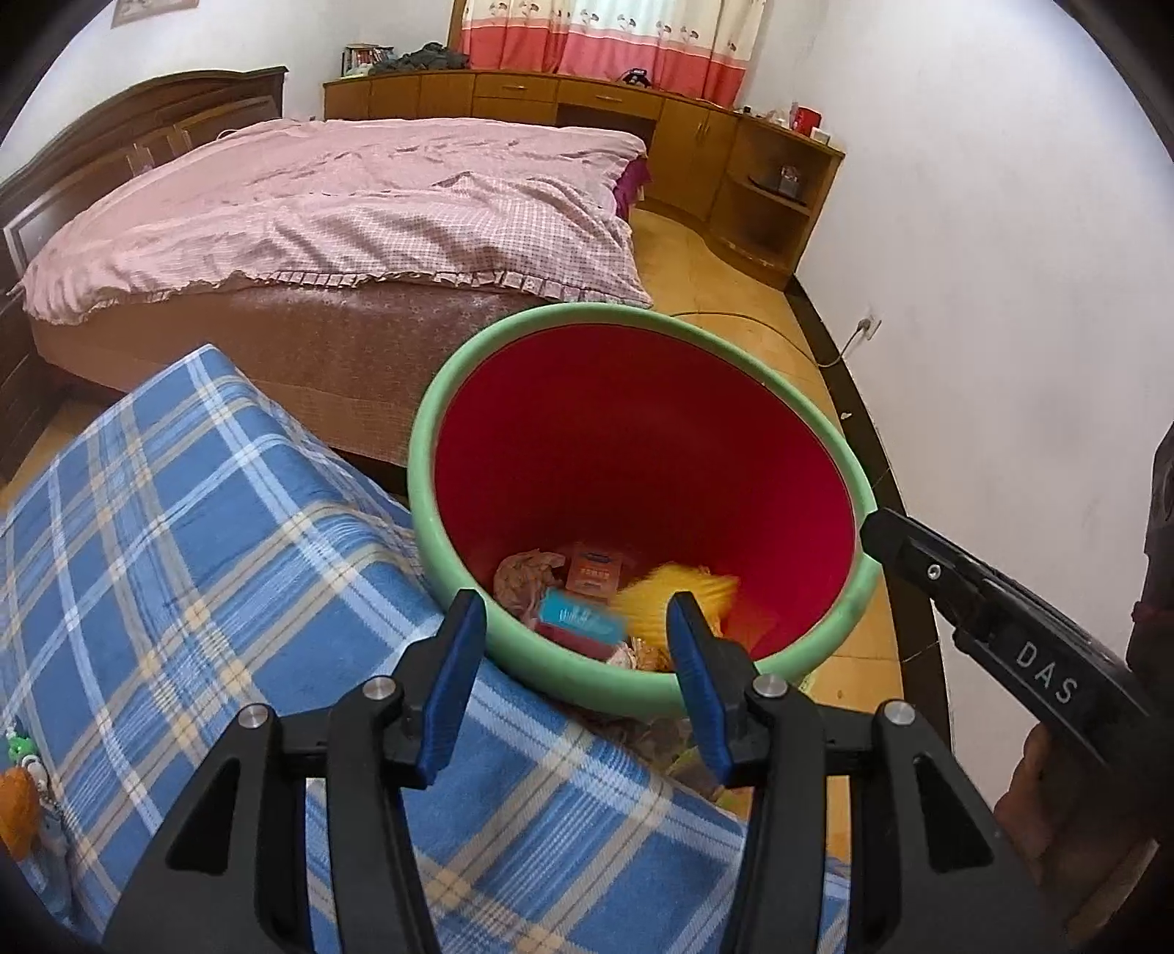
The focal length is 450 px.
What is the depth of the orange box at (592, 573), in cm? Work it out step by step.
Physical span ≈ 4.8 cm
Endpoints: (568, 568), (620, 580)
Span in pixels = √((620 − 568)² + (580 − 568)²) = 53 px
Distance = focal length × physical span ÷ span in pixels = 450 × 4.8 ÷ 53 = 40.8 cm
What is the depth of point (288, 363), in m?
0.582
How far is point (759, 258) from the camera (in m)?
1.889
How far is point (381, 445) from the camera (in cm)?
67.9
